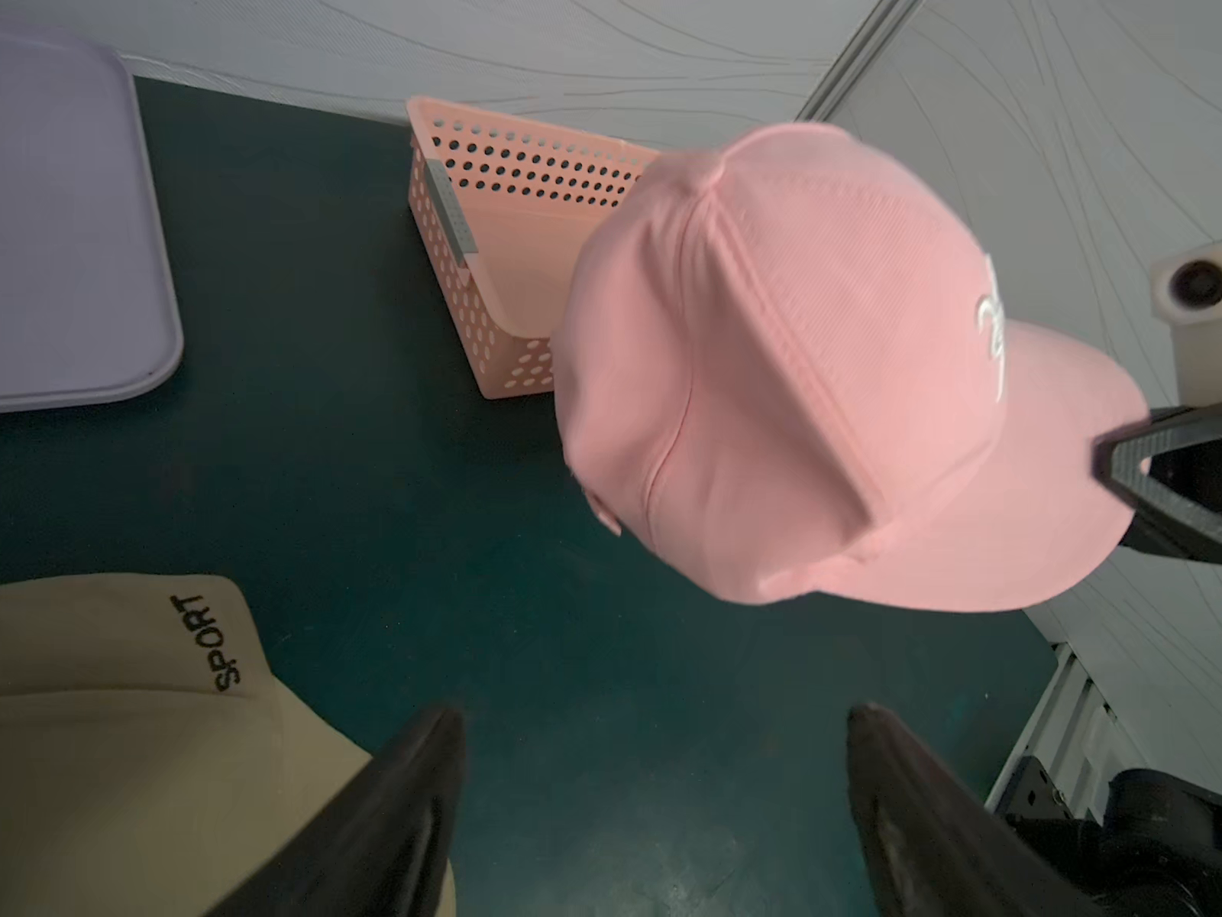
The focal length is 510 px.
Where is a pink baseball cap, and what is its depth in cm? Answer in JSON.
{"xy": [822, 428], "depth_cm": 14.0}
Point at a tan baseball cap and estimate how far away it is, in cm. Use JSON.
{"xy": [129, 762], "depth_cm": 17.4}
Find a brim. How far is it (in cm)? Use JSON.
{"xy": [1036, 523], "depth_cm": 19.5}
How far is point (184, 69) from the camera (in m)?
0.39
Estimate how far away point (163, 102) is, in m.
0.36
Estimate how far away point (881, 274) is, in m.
0.14
